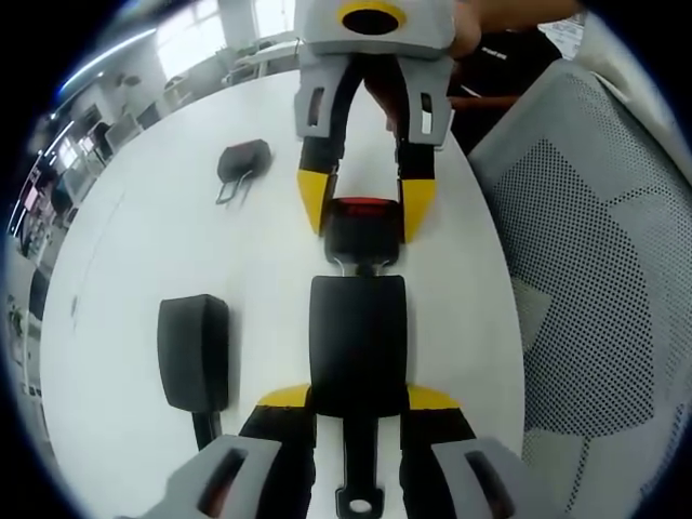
> Give the 3D distance separating pixel (458,167) and pixel (497,247). Use cm. Format: JSON
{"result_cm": 10.0}
> Estimate the true distance between pixel (454,356) and pixel (489,229). Use cm. Format: JSON
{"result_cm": 11.2}
> Need depth of pixel (239,369) from the camera. Use cm. Format: JSON
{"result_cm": 12.6}
